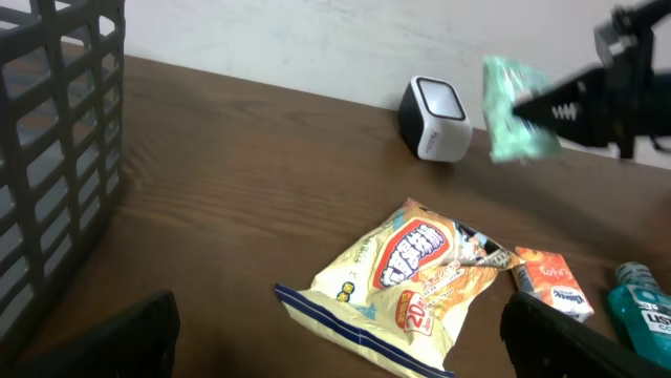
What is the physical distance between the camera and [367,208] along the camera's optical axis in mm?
392

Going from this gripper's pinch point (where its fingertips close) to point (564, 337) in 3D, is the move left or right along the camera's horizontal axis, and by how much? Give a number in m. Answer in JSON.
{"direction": "right", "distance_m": 0.048}

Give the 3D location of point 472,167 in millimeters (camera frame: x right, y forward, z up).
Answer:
(215, 543, 35)

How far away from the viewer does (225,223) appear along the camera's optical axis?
32.0cm

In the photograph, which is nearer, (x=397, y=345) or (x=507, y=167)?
(x=397, y=345)

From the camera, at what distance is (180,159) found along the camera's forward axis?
37.3cm

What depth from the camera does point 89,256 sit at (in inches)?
10.12

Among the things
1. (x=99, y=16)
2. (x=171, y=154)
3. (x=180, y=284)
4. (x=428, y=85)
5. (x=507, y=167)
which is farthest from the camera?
(x=507, y=167)

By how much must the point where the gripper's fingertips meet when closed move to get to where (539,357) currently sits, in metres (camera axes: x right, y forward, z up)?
(0.048, -0.017, -0.005)

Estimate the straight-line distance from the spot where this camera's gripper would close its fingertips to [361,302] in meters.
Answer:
0.189

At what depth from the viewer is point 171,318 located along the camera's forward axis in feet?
0.305

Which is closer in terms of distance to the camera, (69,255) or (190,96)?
(69,255)

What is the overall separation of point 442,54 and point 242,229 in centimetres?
46.1

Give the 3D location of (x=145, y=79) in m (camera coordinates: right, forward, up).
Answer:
(-0.277, 0.485, 0.158)

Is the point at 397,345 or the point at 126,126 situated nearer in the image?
the point at 397,345

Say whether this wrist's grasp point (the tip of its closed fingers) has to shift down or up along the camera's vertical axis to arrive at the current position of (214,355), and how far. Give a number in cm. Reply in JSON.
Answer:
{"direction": "down", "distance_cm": 7.7}

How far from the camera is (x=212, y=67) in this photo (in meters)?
0.555

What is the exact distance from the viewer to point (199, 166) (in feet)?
1.220

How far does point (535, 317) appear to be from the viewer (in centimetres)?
8.0

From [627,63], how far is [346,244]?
11.23 inches

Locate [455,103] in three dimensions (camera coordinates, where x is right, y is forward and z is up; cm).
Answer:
(18.3, 52.9, 13.4)

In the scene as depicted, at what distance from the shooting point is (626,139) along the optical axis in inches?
11.54

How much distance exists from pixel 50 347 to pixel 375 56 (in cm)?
54.1

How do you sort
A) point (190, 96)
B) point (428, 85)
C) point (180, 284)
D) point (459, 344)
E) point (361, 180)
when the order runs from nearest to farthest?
point (180, 284) < point (459, 344) < point (361, 180) < point (190, 96) < point (428, 85)

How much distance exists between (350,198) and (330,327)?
0.184 metres

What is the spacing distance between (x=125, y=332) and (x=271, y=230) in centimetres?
25.4

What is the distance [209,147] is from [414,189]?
262 mm
